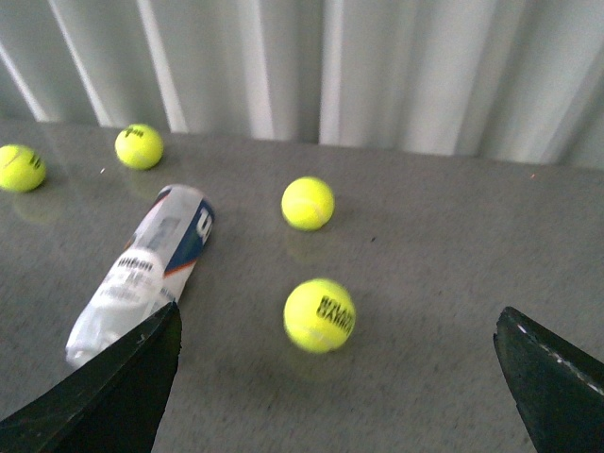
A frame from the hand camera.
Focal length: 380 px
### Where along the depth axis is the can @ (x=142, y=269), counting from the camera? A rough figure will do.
Close to 0.36 metres.

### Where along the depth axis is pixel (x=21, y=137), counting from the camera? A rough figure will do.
Close to 0.70 metres.

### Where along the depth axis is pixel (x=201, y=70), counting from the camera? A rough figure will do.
Close to 0.63 metres.

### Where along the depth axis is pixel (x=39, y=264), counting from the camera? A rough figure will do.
Close to 0.45 metres.

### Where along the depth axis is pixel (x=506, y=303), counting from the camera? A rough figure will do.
Close to 0.42 metres.

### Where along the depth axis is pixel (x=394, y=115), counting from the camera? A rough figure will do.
Close to 0.65 metres.

